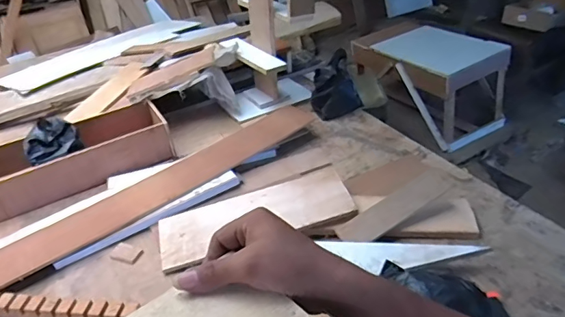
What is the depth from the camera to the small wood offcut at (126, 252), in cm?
108.4
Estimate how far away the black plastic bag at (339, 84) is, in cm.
150.9
